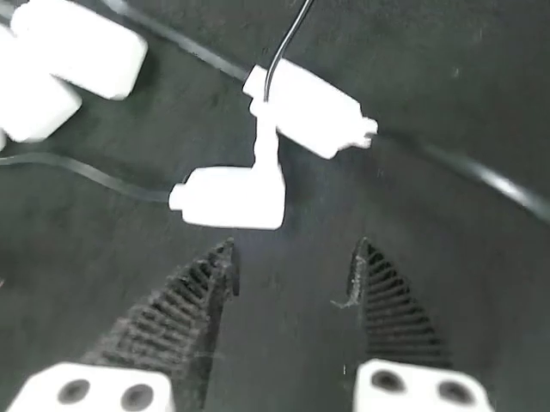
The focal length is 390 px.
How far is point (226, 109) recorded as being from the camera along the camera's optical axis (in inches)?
8.12

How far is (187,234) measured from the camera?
0.22 meters

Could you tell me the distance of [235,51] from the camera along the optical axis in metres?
0.20

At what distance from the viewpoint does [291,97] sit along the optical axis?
7.53 inches

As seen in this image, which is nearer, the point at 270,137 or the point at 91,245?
the point at 270,137

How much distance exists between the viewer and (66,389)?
2.91 inches

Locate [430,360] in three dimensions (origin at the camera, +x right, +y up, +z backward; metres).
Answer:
(0.034, -0.034, -0.083)

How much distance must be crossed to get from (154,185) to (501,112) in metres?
0.20

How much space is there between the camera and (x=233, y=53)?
20.1cm

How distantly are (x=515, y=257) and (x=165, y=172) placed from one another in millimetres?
211

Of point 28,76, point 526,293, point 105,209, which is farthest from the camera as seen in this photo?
point 526,293

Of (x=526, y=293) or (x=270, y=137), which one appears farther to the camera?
(x=526, y=293)

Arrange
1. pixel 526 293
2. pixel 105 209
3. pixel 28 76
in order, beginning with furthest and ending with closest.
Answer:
pixel 526 293 → pixel 105 209 → pixel 28 76

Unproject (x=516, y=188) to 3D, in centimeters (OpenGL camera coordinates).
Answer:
(14.2, 0.7, -22.6)

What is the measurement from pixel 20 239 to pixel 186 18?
148mm

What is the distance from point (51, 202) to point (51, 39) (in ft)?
0.27

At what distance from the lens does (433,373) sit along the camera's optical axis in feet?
0.25

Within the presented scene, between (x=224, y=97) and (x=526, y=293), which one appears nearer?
(x=224, y=97)

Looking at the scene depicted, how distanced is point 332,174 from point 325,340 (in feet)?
0.33

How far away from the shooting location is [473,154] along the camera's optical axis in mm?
220

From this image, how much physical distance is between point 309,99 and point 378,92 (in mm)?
44

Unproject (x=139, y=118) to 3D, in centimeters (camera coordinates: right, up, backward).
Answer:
(-6.8, 4.3, -20.4)

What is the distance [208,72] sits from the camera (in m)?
0.20
